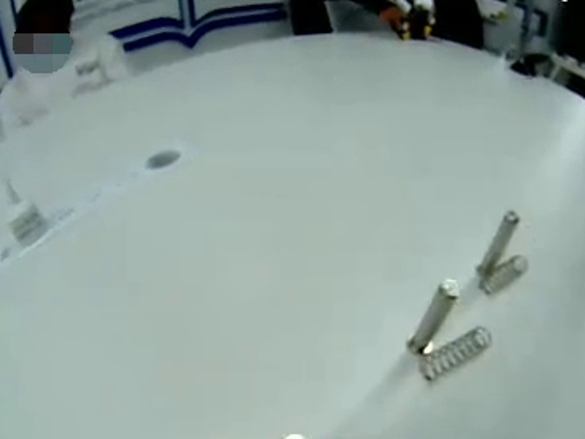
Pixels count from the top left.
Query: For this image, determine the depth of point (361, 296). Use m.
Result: 0.219 meters
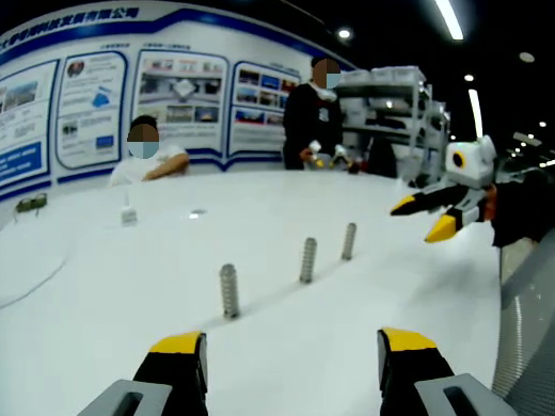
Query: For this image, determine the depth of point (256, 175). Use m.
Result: 1.126 meters
